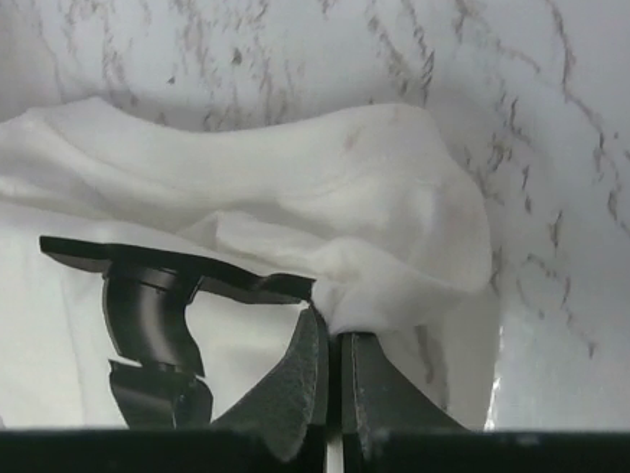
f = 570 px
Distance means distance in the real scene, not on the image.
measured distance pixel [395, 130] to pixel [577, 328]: 3.0 inches.
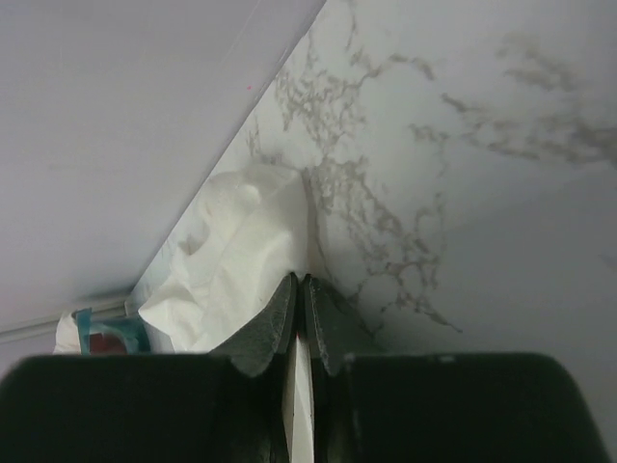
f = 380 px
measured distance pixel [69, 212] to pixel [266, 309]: 8.1 inches.
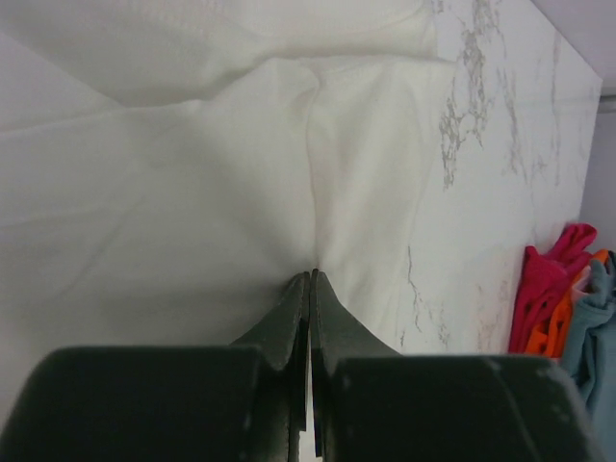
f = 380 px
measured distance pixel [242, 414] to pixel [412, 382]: 0.6 inches.
